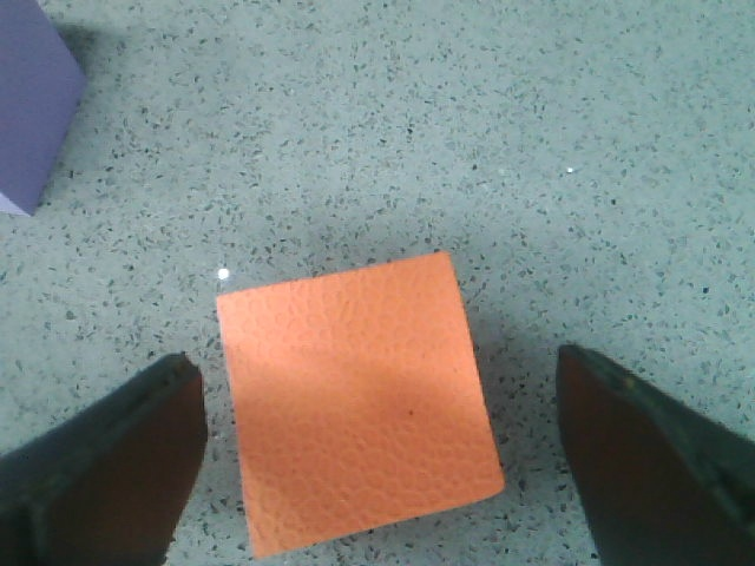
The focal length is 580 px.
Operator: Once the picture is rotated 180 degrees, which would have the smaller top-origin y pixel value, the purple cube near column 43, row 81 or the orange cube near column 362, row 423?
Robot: the orange cube
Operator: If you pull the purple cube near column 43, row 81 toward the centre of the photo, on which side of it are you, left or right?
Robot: right
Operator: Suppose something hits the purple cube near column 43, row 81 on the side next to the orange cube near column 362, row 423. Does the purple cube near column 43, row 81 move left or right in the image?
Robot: left
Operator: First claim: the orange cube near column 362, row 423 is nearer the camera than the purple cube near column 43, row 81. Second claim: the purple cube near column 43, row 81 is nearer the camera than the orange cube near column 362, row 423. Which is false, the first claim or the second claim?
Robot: the second claim
